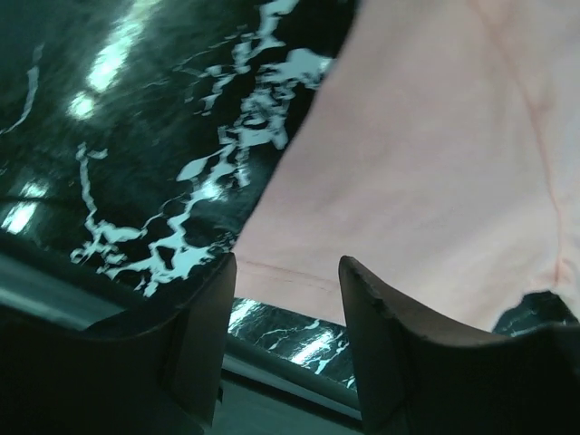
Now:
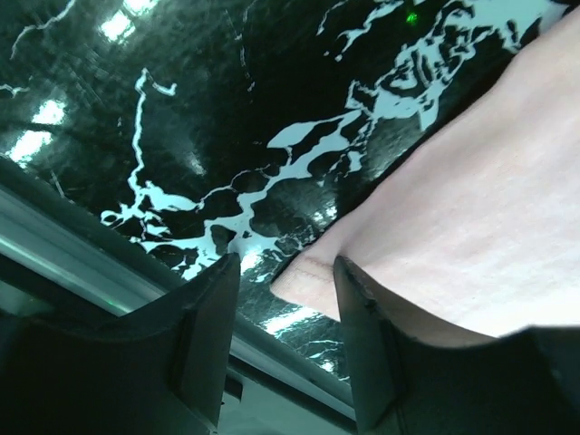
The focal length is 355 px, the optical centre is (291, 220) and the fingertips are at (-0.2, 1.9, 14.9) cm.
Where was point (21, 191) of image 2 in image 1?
[8, 250]
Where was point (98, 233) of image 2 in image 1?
[71, 271]
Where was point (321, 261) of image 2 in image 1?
[245, 259]
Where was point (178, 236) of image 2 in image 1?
[133, 260]
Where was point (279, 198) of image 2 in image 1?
[198, 216]
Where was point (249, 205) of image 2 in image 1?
[179, 225]
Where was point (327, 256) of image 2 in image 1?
[249, 254]
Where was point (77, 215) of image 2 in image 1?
[52, 259]
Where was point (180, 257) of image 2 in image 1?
[139, 278]
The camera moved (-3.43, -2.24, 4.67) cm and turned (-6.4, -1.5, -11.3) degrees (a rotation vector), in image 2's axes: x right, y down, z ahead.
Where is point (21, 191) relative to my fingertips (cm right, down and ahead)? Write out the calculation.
Same point in image 1: (8, 250)
Lens distortion: small
With the camera's turn undone = (8, 250) rotated by (6.4, 1.5, 11.3) degrees = (25, 156)
Shift in y = 156 - 191 = -35 px
Pixels from centre = 156 - 220 = -64 px
Depth = (focal length * move down - pixels from centre * move ahead) / shift = (355 * (-2.24) - (-64) * 4.67) / (-35) = (-795.2 - (-298.88)) / (-35) = -496.32 / (-35) = 14.2 cm
Right of the camera ~ -11.0 cm
Down from the camera ~ -1.2 cm
From the fingertips = (right, down, depth) - fingertips = (-11.0, -1.2, 14.2) - (-0.2, 1.9, 14.9) = (-10.8, -3.1, -0.7) cm
Is that point where the fingertips would close? no
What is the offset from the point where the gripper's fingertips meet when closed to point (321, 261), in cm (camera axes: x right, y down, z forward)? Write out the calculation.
Same point in image 1: (245, 259)
Lens distortion: small
With the camera's turn undone = (245, 259) rotated by (6.4, 1.5, 11.3) degrees = (252, 211)
Shift in x = 252 - 321 = -69 px
Pixels from centre = 252 - 291 = -39 px
Depth = (focal length * move right - pixels from centre * move ahead) / shift = (355 * (-3.43) - (-39) * 4.67) / (-69) = (-1217.65 - (-182.13)) / (-69) = -1035.52 / (-69) = 15.0 cm
Right of the camera = (x - centre x) * depth / focal length = (321 - 291) * 15.0 / 355 = 1.3 cm
Down from the camera = (y - centre y) * depth / focal length = (261 - 220) * 15.0 / 355 = 1.7 cm
From the fingertips = (right, down, depth) - fingertips = (1.3, 1.7, 15.0) - (-0.2, 1.9, 14.9) = (1.5, -0.2, 0.1) cm
Is that point where the fingertips would close? yes
